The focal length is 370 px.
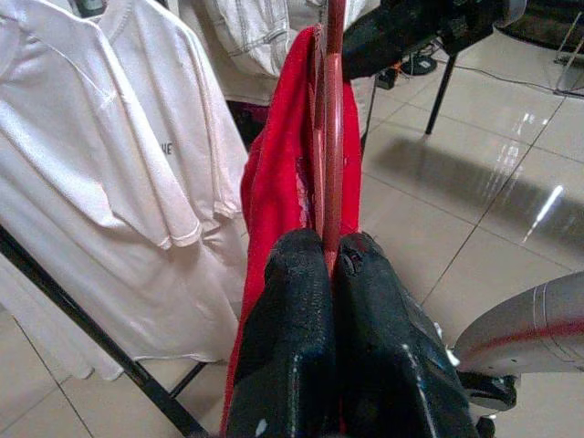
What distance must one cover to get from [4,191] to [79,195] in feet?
0.27

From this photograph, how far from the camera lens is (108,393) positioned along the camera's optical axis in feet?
2.77

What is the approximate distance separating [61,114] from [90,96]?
0.144ft

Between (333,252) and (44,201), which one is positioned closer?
(333,252)

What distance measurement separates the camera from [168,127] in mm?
473

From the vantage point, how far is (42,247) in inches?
20.64

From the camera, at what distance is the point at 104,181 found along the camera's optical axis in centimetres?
46.9

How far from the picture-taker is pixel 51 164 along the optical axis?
43.4 cm

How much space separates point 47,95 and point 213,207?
0.26 m

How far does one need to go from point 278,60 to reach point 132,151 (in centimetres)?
34.2

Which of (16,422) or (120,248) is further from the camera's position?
(16,422)

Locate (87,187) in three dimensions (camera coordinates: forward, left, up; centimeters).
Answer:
(46.8, 26.2, 4.6)

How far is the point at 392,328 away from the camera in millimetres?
61

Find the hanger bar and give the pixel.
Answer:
(332, 138)

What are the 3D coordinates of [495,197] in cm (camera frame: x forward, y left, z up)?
(124.8, -68.3, 8.7)

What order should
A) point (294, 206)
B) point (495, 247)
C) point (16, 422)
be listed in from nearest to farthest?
point (294, 206), point (16, 422), point (495, 247)

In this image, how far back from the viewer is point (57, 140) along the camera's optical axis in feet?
1.38

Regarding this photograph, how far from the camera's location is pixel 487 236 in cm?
114.0
